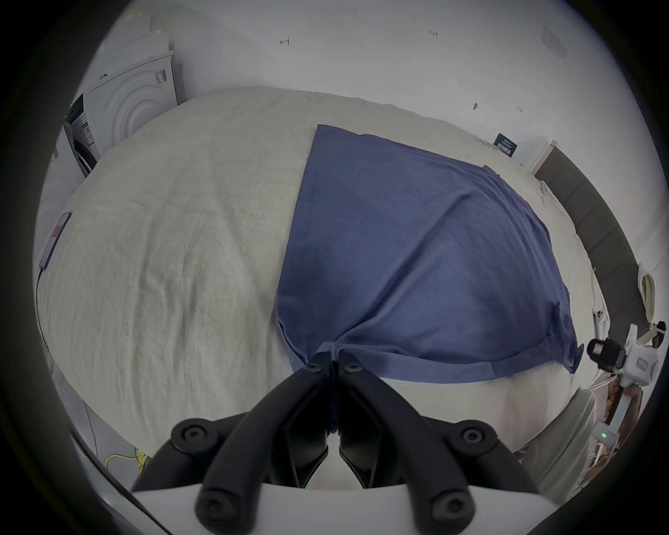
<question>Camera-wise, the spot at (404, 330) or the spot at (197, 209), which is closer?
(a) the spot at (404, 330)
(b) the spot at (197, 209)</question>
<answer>a</answer>
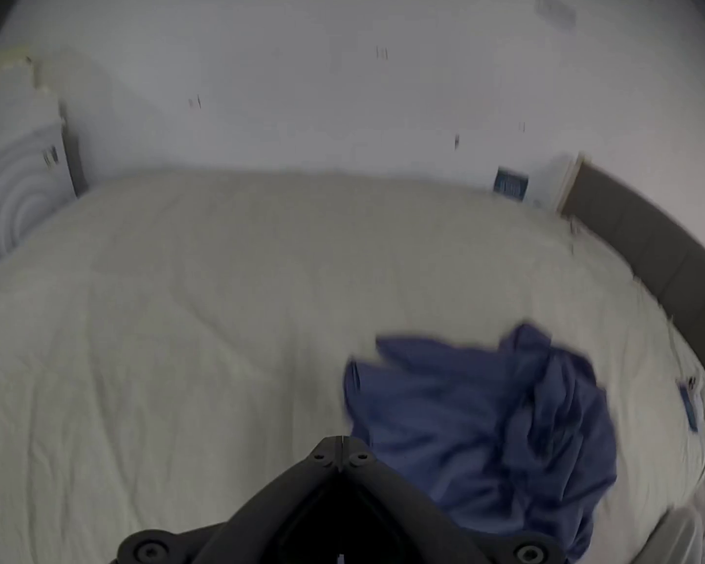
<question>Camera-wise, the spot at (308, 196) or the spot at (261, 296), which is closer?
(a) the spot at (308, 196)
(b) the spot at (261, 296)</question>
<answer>b</answer>
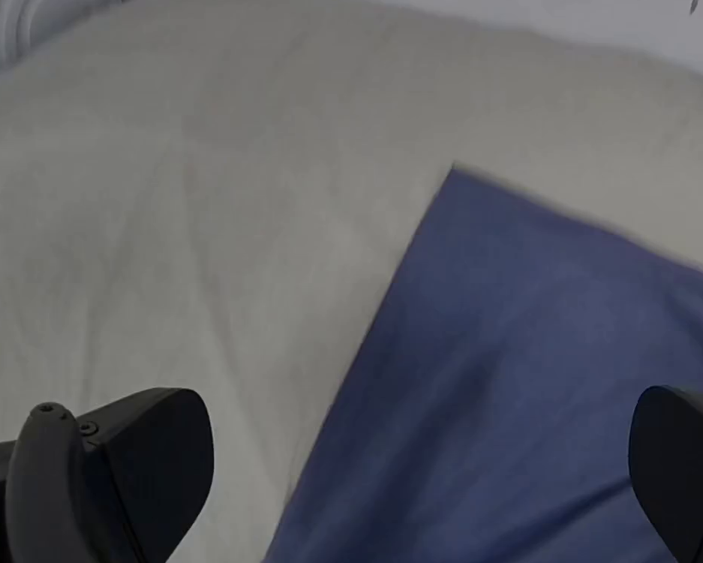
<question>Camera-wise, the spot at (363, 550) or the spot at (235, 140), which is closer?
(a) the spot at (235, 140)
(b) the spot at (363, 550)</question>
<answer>b</answer>
